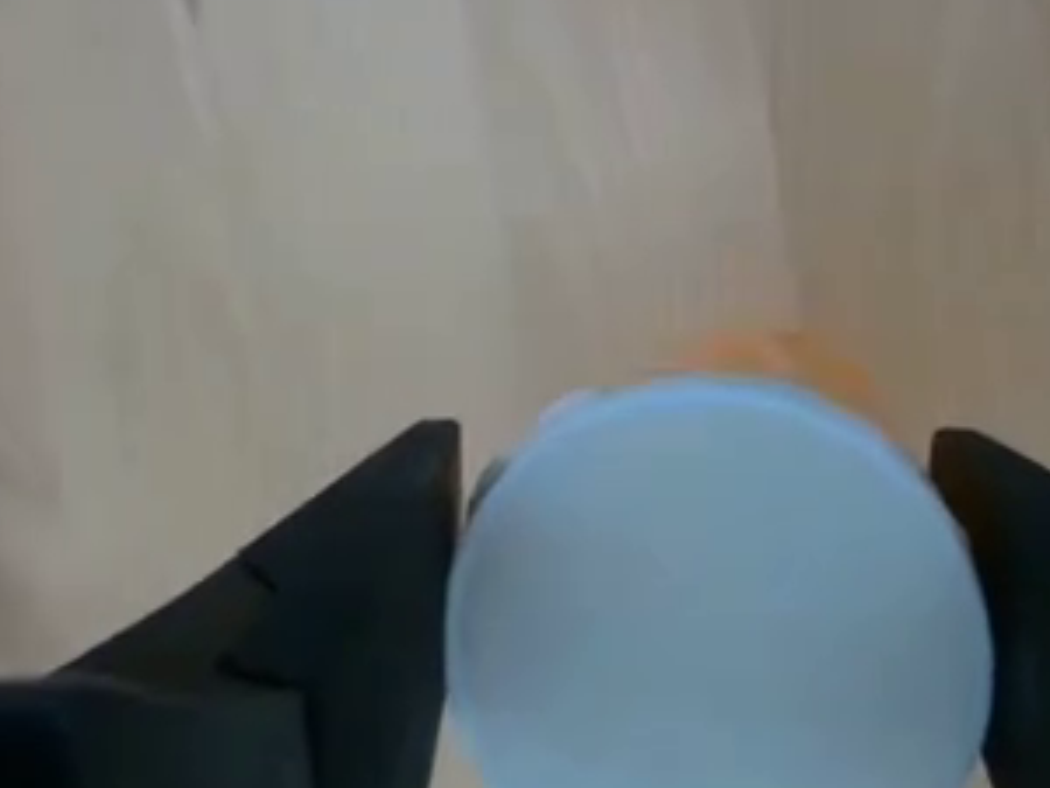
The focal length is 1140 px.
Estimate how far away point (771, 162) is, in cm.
18.9
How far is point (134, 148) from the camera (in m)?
0.20
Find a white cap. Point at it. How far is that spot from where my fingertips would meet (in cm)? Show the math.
Where the fingertips would meet: pixel (709, 497), depth ≈ 11.0 cm
White cap: pixel (715, 604), depth ≈ 8.9 cm
Forward = object depth − fingertip depth = 8.9 − 11.0 = -2.1 cm
Right of the fingertips ≈ -0.1 cm
Down from the fingertips ≈ 0.5 cm
Distance = √(forward² + right² + down²) = √((-2.1)² + (-0.1)² + 0.5²) = 2.2 cm
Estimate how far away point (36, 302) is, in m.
0.21
